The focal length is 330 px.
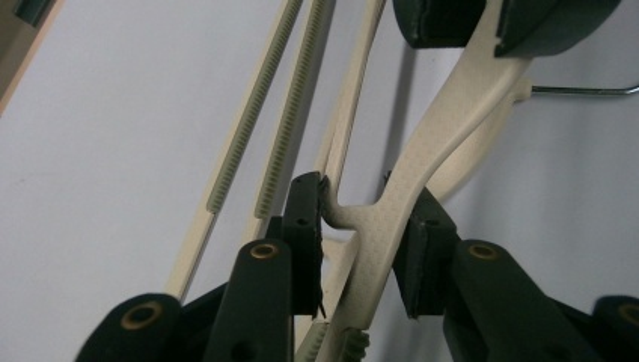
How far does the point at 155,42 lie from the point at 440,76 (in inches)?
8.17

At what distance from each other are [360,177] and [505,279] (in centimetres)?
7.9

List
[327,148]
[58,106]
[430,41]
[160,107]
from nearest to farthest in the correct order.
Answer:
[430,41] → [327,148] → [160,107] → [58,106]

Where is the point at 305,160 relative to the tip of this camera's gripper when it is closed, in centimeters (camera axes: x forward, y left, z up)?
(3.2, 1.6, 1.6)

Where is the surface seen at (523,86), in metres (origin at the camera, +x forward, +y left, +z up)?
(0.119, -0.074, 0.034)

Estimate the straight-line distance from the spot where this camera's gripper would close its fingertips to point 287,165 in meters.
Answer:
0.047

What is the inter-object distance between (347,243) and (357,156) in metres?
0.045

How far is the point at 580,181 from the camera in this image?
0.104 m

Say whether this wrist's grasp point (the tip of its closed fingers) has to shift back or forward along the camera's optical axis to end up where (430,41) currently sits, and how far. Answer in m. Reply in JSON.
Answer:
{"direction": "back", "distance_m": 0.039}

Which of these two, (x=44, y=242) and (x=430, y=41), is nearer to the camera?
(x=430, y=41)

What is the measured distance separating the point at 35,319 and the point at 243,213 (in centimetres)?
15.2

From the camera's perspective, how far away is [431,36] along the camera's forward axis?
0.243 ft

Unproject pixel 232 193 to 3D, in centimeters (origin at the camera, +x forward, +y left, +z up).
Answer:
(16.2, 4.3, -0.6)

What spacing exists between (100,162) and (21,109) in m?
0.155

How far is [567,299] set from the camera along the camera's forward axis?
0.096 meters

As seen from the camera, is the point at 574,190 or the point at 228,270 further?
the point at 228,270

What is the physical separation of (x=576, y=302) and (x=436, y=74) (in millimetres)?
95

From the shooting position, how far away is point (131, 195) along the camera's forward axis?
19.3 cm

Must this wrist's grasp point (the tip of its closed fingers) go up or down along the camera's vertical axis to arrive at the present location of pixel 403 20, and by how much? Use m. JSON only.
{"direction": "up", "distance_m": 0.045}

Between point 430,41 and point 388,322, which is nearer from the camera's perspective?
point 430,41

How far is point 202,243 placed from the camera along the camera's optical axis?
158mm

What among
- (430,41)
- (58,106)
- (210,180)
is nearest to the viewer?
(430,41)

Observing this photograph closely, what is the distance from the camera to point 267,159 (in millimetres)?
159

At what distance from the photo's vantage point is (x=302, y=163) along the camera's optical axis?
146 mm

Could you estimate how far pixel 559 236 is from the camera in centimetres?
10.1

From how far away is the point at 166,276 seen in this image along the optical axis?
16.1 cm

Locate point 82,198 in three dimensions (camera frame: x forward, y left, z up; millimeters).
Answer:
(213, 156, -11)
